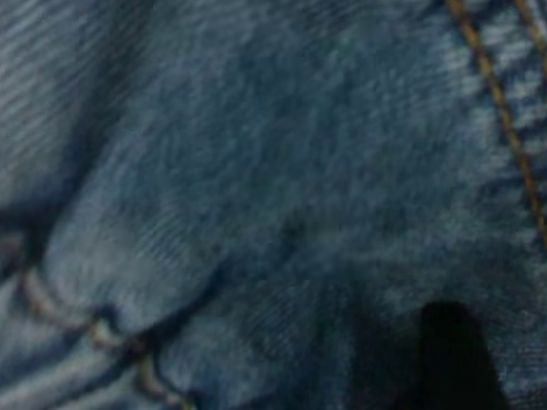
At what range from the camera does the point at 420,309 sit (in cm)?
11.5

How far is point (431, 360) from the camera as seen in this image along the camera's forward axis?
0.347 ft

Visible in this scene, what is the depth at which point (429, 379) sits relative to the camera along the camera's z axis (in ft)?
0.328

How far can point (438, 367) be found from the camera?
0.336 feet

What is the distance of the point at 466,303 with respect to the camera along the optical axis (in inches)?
4.56

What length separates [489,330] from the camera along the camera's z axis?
0.385ft

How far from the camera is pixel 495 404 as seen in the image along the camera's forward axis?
0.304ft
